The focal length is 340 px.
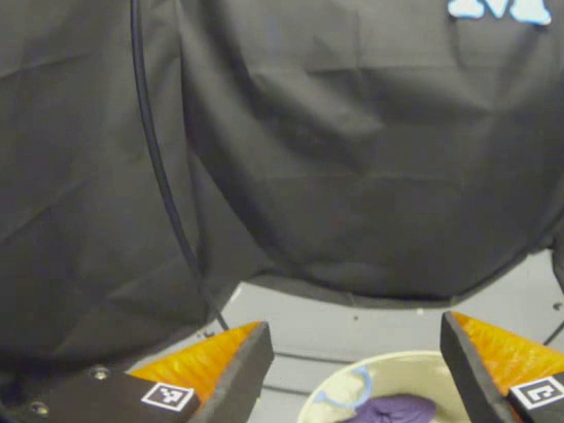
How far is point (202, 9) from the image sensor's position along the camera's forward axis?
849 millimetres

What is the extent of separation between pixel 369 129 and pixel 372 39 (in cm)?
30.0

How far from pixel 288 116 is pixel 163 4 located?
605 mm

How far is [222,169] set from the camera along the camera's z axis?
1.066m

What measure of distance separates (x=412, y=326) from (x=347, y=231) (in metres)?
0.434

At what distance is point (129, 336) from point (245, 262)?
52.0 centimetres

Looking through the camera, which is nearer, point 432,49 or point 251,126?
point 432,49

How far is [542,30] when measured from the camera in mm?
608

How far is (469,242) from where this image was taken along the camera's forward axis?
973 millimetres

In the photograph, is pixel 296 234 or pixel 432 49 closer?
pixel 432 49

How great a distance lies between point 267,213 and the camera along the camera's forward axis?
1.092 metres

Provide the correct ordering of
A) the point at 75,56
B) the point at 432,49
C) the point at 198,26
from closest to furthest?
1. the point at 75,56
2. the point at 432,49
3. the point at 198,26

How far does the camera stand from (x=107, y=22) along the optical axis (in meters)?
0.689

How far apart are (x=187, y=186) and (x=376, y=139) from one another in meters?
0.607

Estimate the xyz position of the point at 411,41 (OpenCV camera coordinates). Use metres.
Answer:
(0.351, -0.537, 0.754)

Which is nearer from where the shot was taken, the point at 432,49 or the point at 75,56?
the point at 75,56

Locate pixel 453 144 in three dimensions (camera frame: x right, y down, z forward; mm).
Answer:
(490, -209, 834)

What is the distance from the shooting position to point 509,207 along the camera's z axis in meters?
0.900

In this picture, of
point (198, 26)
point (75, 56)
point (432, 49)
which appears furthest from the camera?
point (198, 26)

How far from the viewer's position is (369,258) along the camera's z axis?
1.063 m

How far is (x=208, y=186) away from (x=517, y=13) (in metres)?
1.176

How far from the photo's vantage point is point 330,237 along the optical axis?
1.060 m

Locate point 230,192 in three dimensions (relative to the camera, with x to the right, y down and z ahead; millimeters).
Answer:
(-177, -67, 1106)
